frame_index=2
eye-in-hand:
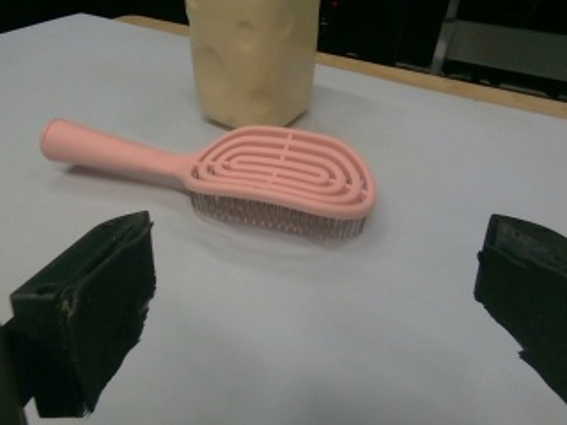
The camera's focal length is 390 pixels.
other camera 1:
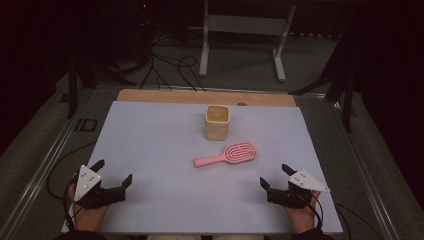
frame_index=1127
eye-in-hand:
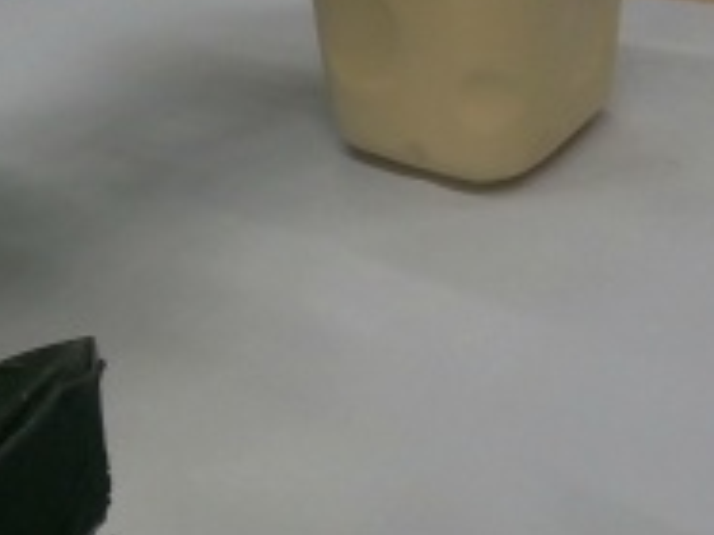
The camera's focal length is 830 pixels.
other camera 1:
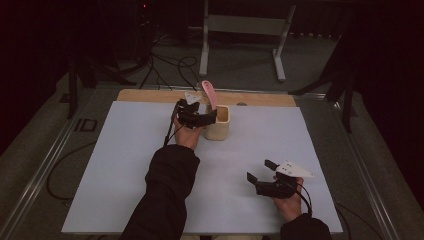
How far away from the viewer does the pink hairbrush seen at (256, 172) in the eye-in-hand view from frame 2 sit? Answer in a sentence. The pink hairbrush seen at (256, 172) in the eye-in-hand view from frame 2 is at a depth of 23.1cm.
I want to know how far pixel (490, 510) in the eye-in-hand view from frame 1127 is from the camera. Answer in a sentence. From the lens, pixel (490, 510) in the eye-in-hand view from frame 1127 is about 17.9cm away.
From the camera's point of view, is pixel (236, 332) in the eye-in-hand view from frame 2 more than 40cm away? no
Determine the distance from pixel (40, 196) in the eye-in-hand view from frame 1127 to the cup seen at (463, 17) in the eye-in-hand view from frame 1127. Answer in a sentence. Taking depth into account, pixel (40, 196) in the eye-in-hand view from frame 1127 and the cup seen at (463, 17) in the eye-in-hand view from frame 1127 are 17.9cm apart.
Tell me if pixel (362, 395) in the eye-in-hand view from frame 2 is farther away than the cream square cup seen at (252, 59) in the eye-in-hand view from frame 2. no
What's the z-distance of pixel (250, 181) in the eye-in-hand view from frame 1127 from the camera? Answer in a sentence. The estimated depth of pixel (250, 181) in the eye-in-hand view from frame 1127 from the camera is 31.1cm.
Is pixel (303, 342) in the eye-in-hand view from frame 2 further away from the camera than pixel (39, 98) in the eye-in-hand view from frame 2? no
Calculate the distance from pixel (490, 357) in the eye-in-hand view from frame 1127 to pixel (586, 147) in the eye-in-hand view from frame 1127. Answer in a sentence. distance from pixel (490, 357) in the eye-in-hand view from frame 1127 to pixel (586, 147) in the eye-in-hand view from frame 1127 is roughly 11.3cm
